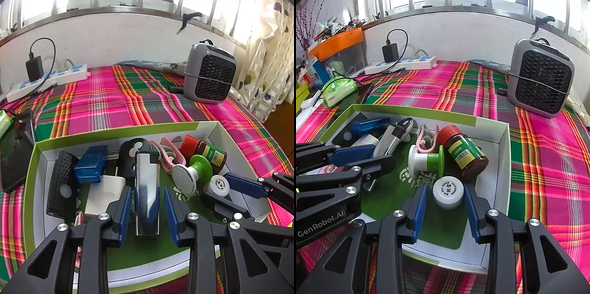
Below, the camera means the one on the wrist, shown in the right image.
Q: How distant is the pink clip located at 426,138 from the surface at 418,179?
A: Around 5 cm.
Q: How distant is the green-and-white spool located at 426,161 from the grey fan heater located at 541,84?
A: Around 21 cm.
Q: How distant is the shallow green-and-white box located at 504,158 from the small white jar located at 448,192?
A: Around 6 cm.
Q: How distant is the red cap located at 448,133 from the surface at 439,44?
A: Around 43 cm.
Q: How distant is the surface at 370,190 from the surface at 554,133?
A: Around 28 cm.
